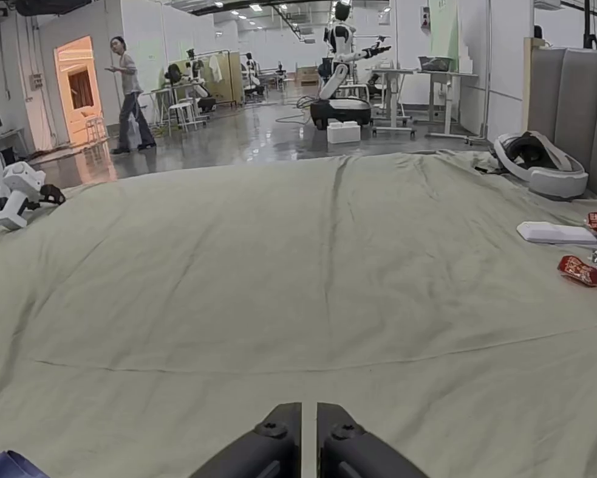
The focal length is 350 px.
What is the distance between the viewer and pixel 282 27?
6197 mm

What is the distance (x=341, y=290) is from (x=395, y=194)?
345mm

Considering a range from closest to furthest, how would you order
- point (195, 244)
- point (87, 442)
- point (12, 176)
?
point (87, 442) < point (195, 244) < point (12, 176)

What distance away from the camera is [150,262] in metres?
0.510

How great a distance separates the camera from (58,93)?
584.0 centimetres

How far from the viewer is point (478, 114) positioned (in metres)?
3.236

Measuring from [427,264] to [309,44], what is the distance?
6.878 m

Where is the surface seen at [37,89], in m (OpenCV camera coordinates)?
(-5.533, -3.287, 5.584)

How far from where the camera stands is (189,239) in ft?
1.872

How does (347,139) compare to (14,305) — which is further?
(347,139)

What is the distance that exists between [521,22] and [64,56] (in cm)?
800.7

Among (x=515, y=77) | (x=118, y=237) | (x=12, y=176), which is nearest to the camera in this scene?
(x=118, y=237)

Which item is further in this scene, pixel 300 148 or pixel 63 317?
pixel 300 148

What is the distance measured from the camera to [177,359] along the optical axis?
32.4 centimetres

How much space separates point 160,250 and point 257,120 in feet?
16.360

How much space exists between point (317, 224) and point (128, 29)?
7411 millimetres

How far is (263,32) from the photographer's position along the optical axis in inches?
245.07

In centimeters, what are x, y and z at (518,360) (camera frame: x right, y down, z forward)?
(21.6, 11.6, 27.9)

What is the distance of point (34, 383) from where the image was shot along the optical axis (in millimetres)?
289

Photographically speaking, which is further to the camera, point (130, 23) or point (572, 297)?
point (130, 23)

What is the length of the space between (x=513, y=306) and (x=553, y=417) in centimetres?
15.8

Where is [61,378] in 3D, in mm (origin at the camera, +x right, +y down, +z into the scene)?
(-259, 145, 298)

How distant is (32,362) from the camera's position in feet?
1.041
